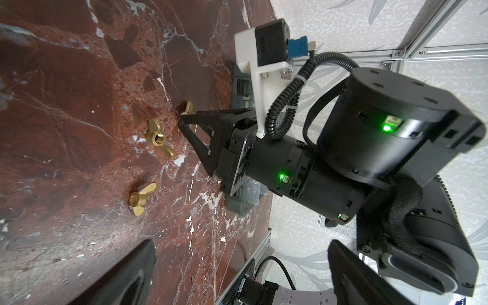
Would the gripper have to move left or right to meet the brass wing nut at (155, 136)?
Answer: For alignment with the brass wing nut at (155, 136), the direction of travel is left.
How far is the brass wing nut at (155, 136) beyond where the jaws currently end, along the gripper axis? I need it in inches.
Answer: Depth-wise, along the approach, the brass wing nut at (155, 136) lies in front of the fingers by 4.6 in.
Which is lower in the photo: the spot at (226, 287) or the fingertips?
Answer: The spot at (226, 287) is lower in the photo.
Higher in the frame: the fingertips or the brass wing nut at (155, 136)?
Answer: In the frame, the brass wing nut at (155, 136) appears higher than the fingertips.
